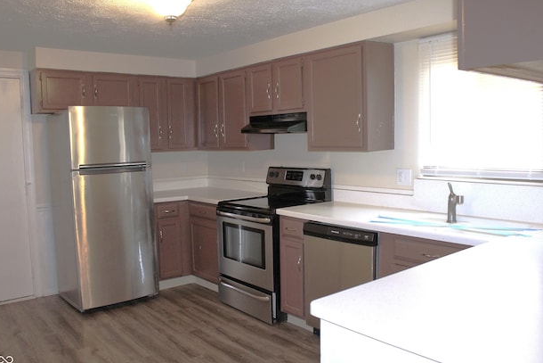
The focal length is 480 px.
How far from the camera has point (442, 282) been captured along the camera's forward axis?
1577mm

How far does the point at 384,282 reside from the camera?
5.34ft

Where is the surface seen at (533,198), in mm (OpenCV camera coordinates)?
(1515, 98, 2783)

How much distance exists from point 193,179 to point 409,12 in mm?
3220

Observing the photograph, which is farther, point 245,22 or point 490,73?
point 245,22

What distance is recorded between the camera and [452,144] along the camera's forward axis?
326 centimetres

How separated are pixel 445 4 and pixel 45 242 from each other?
403cm

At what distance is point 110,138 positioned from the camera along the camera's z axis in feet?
13.6

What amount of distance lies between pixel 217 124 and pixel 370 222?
7.77 ft

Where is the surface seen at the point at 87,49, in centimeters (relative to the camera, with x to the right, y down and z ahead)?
(-166, -119, 436)

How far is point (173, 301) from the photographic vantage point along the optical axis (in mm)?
4404

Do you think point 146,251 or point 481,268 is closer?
point 481,268

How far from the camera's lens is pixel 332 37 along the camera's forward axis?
11.5ft

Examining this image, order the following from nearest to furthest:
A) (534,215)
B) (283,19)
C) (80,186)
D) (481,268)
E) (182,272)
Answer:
(481,268)
(534,215)
(283,19)
(80,186)
(182,272)

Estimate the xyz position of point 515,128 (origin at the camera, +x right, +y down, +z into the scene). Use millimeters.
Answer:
(1479, -318, 2915)

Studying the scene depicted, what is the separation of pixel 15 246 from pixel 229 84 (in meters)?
2.53

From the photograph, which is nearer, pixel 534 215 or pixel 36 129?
pixel 534 215

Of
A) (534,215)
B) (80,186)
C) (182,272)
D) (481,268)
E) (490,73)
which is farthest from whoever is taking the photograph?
(182,272)

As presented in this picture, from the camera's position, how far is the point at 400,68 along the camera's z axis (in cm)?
350

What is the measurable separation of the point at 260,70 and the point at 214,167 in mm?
1655

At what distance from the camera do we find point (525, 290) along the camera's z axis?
147 centimetres

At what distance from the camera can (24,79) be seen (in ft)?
14.7

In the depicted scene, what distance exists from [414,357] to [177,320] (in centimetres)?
304
